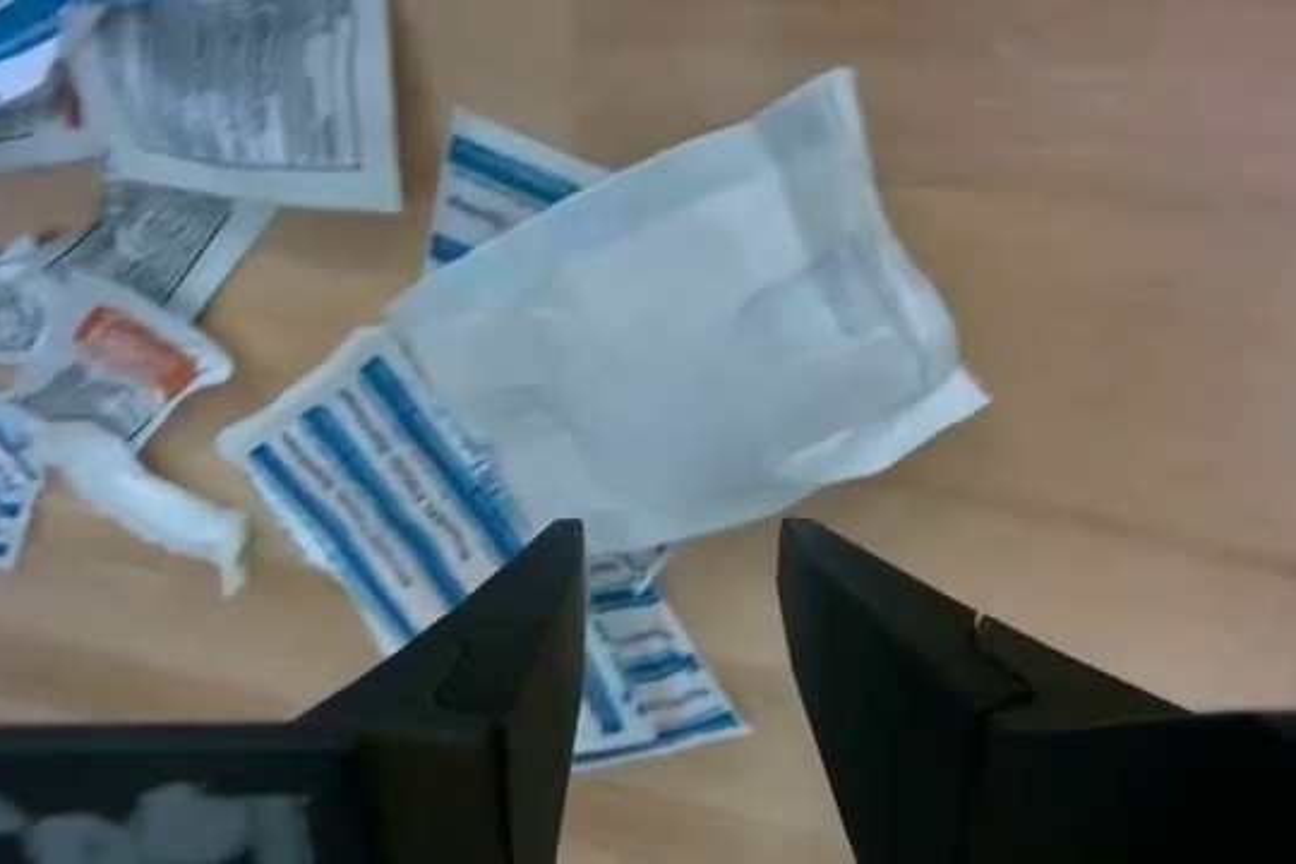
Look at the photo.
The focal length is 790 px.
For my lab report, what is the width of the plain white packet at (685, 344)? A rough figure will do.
3 inches
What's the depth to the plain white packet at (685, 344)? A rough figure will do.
5 inches
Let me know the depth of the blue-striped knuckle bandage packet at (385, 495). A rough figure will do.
6 inches
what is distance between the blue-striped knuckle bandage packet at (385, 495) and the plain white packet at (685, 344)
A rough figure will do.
3 inches
